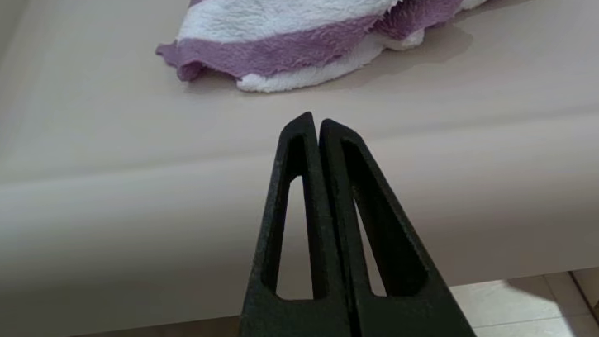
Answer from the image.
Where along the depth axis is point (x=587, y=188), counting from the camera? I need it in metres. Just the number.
0.206

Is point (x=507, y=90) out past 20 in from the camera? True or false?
False.

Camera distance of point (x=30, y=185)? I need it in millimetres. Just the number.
195

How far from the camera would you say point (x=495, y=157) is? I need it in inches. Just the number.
8.0

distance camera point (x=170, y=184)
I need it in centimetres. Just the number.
19.3

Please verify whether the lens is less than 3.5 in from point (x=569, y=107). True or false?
False.

